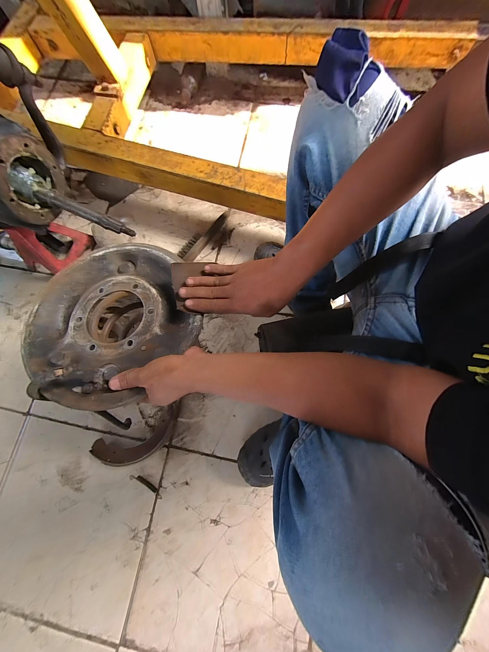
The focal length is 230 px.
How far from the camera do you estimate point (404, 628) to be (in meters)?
0.132

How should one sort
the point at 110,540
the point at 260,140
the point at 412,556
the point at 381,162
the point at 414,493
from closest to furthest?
the point at 412,556
the point at 414,493
the point at 381,162
the point at 110,540
the point at 260,140

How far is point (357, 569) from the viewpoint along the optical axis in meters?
0.144

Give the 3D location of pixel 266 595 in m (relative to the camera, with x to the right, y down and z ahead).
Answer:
(0.050, 0.604, 0.512)

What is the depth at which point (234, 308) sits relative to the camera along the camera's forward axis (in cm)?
33.0

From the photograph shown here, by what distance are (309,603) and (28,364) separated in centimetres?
40.8

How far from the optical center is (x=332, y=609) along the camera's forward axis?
14.3 centimetres

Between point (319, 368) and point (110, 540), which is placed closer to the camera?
point (319, 368)

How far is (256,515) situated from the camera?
1.807 ft

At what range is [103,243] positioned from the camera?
0.689 m

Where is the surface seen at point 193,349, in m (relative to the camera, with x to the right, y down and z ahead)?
(-0.069, 0.031, 0.307)

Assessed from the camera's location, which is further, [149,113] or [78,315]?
[149,113]

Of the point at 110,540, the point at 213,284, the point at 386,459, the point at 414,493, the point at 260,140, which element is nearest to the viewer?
the point at 414,493

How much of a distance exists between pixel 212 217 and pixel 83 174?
0.489 metres

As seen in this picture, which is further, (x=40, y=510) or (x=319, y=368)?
(x=40, y=510)

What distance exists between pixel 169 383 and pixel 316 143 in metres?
0.394

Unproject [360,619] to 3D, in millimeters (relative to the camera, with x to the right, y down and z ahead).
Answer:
(69, 173, 135)

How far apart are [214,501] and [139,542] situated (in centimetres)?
19.1

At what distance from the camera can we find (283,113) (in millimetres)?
852

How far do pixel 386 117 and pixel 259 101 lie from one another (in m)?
0.812

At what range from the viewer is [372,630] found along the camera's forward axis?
0.437 ft

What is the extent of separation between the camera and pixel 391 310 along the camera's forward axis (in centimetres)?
33.5

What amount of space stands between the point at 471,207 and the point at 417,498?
3.132ft
